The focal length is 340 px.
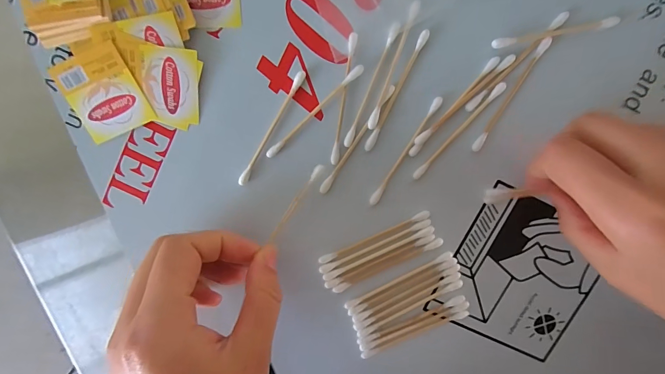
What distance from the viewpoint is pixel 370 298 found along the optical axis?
8.24 inches

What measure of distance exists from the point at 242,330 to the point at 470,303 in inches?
5.41

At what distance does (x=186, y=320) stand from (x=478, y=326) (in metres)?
0.17

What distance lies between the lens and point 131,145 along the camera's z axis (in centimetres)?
20.2

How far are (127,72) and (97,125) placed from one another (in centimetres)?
3.6

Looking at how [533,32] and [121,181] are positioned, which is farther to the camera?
[121,181]

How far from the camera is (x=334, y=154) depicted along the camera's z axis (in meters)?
0.20

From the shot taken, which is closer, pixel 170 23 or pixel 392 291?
pixel 170 23

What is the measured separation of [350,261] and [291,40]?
0.13m

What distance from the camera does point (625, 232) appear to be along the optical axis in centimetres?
12.9

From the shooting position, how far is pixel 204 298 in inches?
7.88

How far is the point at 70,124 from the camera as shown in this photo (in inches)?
7.87

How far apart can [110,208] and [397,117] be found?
0.572 ft

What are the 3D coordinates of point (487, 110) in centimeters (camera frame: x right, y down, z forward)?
(8.9, -4.4, 19.2)

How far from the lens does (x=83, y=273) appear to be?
0.722 ft

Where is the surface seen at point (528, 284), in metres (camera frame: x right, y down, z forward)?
(0.123, 0.061, 0.208)

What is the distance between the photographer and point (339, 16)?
0.19 meters

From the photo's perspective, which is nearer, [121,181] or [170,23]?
[170,23]

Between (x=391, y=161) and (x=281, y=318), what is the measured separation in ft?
0.49

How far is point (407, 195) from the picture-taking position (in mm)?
200

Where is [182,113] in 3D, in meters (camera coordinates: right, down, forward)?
(-0.083, -0.041, 0.197)
